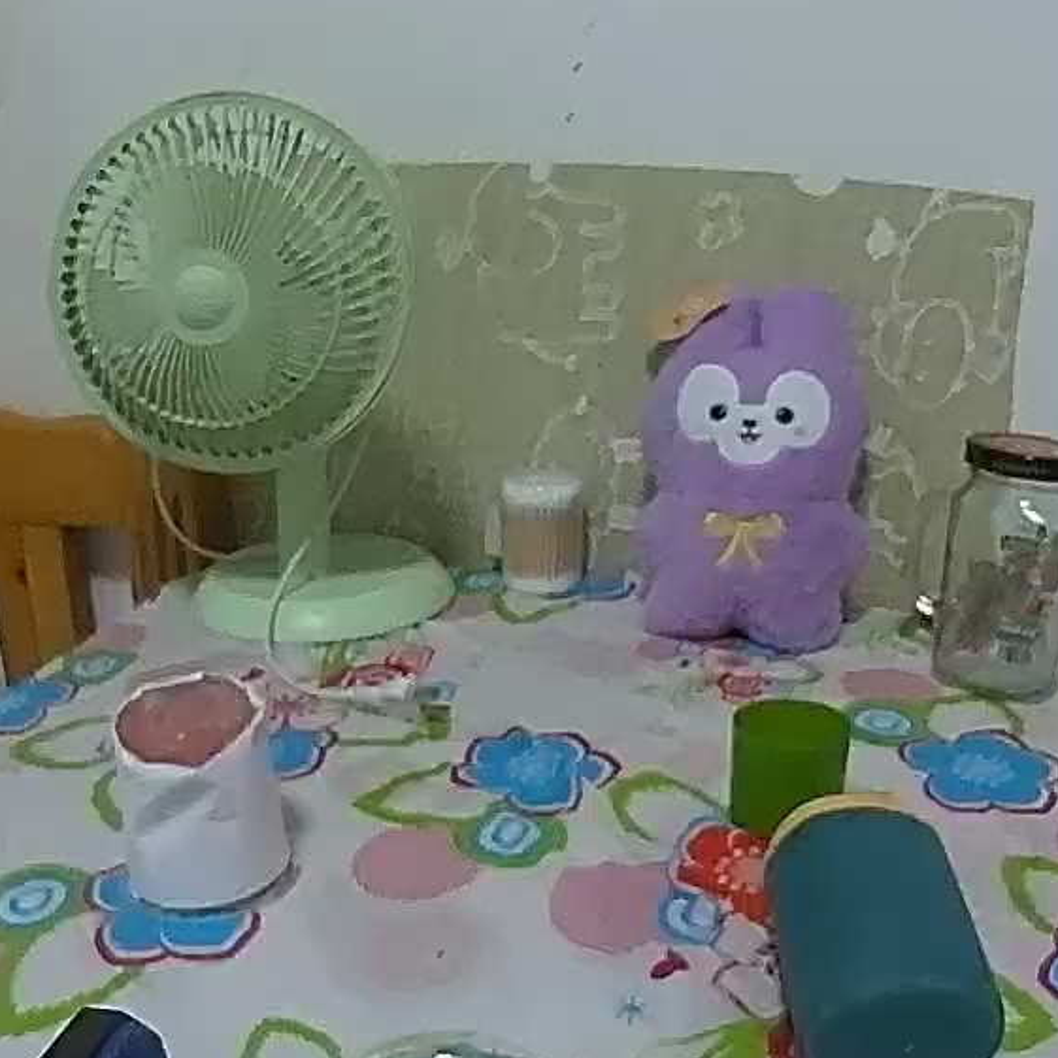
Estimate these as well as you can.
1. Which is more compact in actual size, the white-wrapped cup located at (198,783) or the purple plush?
white-wrapped cup
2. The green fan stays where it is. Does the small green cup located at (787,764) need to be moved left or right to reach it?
left
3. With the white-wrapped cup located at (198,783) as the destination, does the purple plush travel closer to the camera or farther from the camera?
closer
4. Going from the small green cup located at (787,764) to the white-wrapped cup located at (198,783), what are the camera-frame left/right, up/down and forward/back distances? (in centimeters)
22.0 to the left, 0.3 down and 8.1 back
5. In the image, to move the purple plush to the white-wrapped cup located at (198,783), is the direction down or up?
down
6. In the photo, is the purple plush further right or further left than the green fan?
right
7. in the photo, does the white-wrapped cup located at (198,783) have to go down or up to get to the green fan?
up
